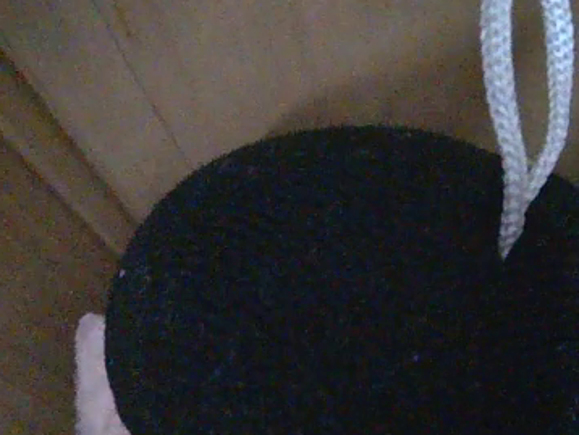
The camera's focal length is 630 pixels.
Input: What's the 3D distance the spot at [133, 316] to the spot at [235, 175] (centimeters)? No need to be exact.
Output: ~2 centimetres.
Input: Tell me the distance from the camera to the spot at [238, 342]. (in centimeters) No need to be exact.
Output: ~7 centimetres.
Input: Report the depth value at the spot at [358, 168]. (in centimeters) No need to be exact.
Output: ~8 centimetres.
Input: Depth estimate for the spot at [235, 175], please. (in centimeters) No need to be exact.
Output: ~8 centimetres.
